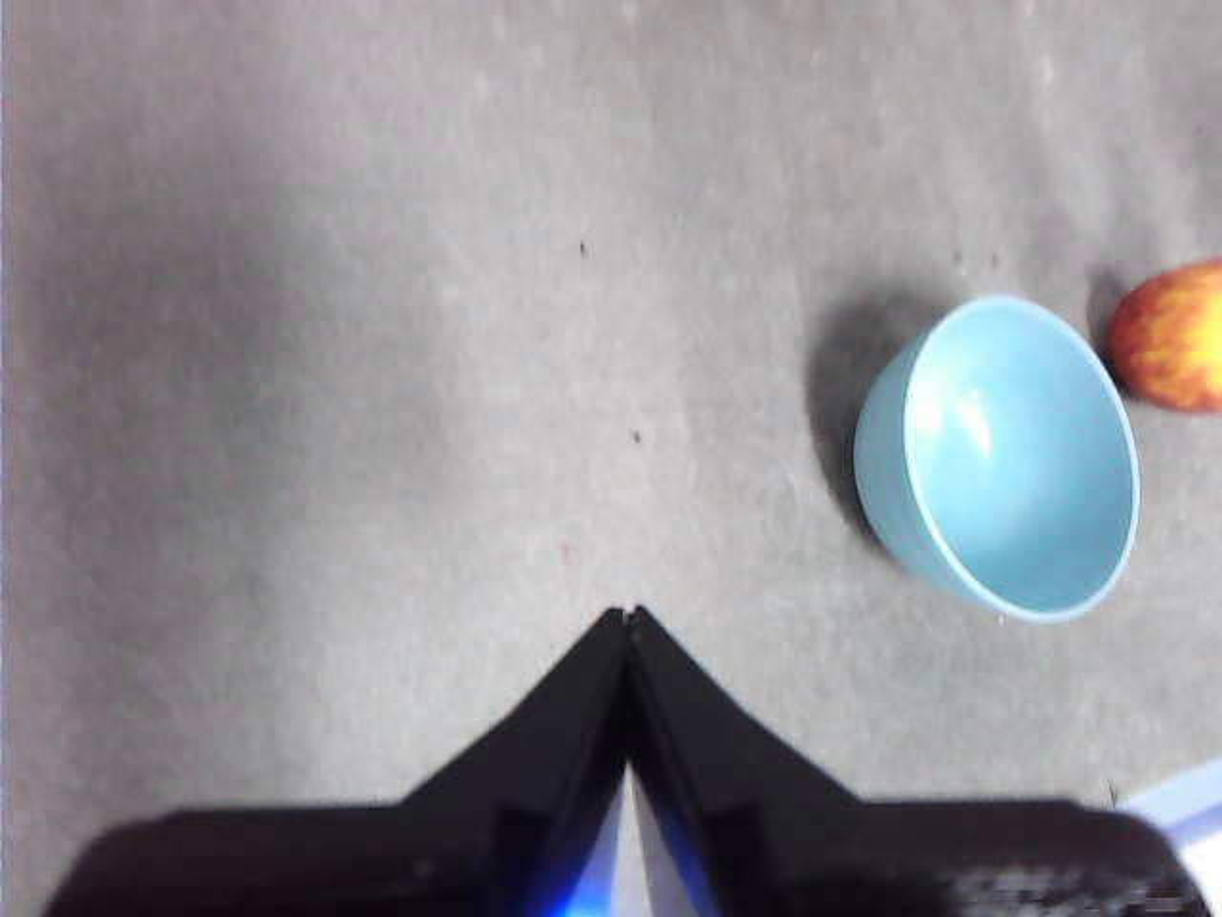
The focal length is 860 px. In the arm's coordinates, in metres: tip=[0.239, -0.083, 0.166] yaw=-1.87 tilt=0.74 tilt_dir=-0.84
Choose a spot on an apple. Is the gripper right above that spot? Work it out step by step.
Apple: at (1165, 335)
Where the gripper would land: (407, 683)
Gap right in the picture ≈ 0.339 m
Gap up in the picture ≈ 0.159 m
Picture right, in the arm's axes = (cos(yaw), sin(yaw)) = (cos(-1.87), sin(-1.87)) = (-0.295, -0.956)
Picture up, in the arm's axes = (-sin(yaw), cos(yaw)) = (0.956, -0.295)
Move = gap right × picture right + gap up × picture up = 0.339 × (-0.295, -0.956) + 0.159 × (0.956, -0.295) = (0.052, -0.371) m
Goal = tip + move = (0.239, -0.083) + (0.052, -0.371) = (0.291, -0.454) m
Distance to move = √(0.052² + (-0.371)²) = 0.375 m
Lined up (within 0.02 m)? 0.375 ≥ 0.02, so no
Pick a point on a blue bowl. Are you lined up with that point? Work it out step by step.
Blue bowl: at (995, 457)
Where the gripper would land: (407, 683)
Gap right in the picture ≈ 0.246 m
Gap up in the picture ≈ 0.095 m
Picture right, in the arm's axes = (cos(yaw), sin(yaw)) = (cos(-1.87), sin(-1.87)) = (-0.295, -0.956)
Picture up, in the arm's axes = (-sin(yaw), cos(yaw)) = (0.956, -0.295)
Move = gap right × picture right + gap up × picture up = 0.246 × (-0.295, -0.956) + 0.095 × (0.956, -0.295) = (0.018, -0.263) m
Goal = tip + move = (0.239, -0.083) + (0.018, -0.263) = (0.257, -0.346) m
Distance to move = √(0.018² + (-0.263)²) = 0.264 m
Lined up (within 0.02 m)? 0.264 ≥ 0.02, so no
